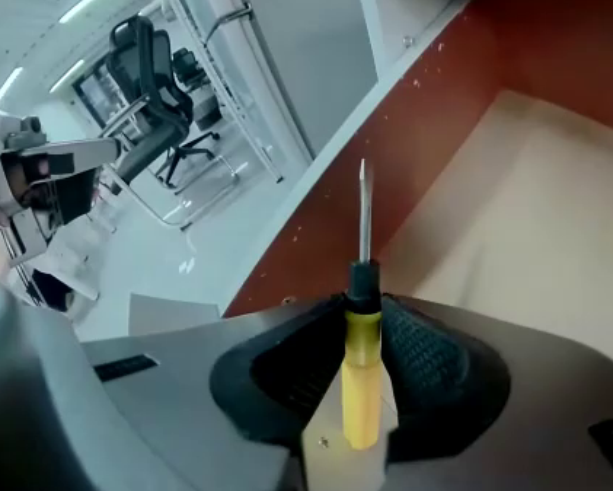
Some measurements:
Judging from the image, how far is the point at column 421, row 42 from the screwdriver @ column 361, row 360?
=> 17.6 centimeters
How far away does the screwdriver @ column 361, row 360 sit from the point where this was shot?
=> 11.5 centimeters
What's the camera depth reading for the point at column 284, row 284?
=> 14.4 centimeters
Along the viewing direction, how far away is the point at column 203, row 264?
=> 106.0 centimeters
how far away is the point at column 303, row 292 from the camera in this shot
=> 15.8 centimeters
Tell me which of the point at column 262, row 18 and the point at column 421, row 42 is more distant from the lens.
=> the point at column 262, row 18
